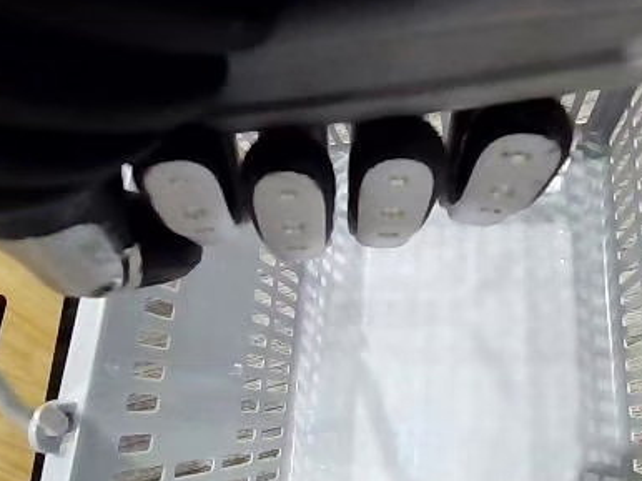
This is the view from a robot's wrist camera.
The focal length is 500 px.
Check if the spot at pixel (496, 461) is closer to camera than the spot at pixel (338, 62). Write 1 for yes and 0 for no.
0
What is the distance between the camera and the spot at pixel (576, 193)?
33.9cm or so.
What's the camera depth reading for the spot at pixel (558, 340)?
Roughly 31.6cm from the viewpoint.
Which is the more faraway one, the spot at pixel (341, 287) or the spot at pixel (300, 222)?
Looks like the spot at pixel (341, 287).
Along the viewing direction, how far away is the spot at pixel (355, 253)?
Maybe 35.8cm.
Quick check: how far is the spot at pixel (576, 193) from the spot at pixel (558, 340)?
Approximately 9.7cm.
